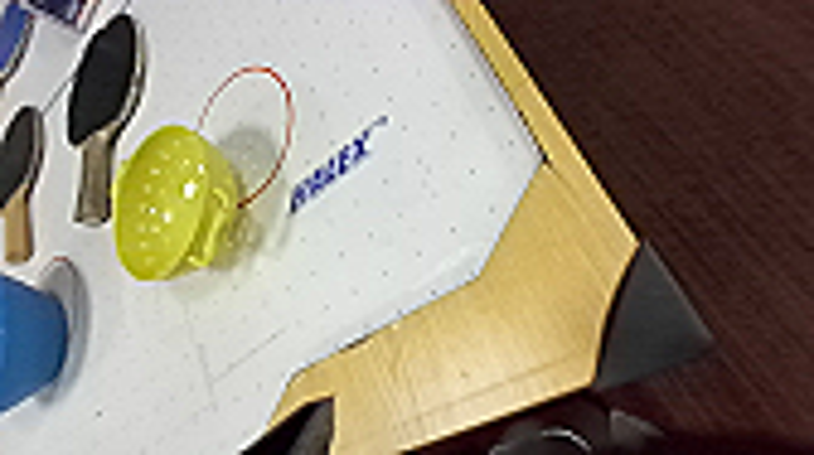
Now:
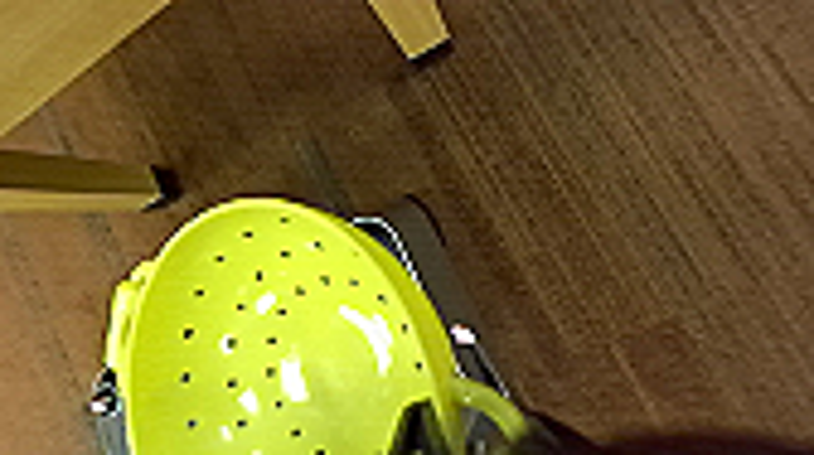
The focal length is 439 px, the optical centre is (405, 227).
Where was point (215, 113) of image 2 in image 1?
hidden
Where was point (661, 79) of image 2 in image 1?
out of view
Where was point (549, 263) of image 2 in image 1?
out of view
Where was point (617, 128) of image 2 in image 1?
[805, 329]
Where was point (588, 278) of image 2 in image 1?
out of view
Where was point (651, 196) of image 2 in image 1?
out of view
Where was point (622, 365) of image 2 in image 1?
out of view
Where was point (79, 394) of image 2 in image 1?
out of view
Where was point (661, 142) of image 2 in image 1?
out of view
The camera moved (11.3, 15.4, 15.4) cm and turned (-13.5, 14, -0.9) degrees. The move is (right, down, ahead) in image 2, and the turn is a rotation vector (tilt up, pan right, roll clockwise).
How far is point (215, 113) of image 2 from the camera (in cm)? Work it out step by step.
In image 1: hidden, so can't triangulate
Depth ~ 96.8 cm
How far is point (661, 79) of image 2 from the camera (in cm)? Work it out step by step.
In image 1: out of view, so can't triangulate
Depth ~ 70.9 cm
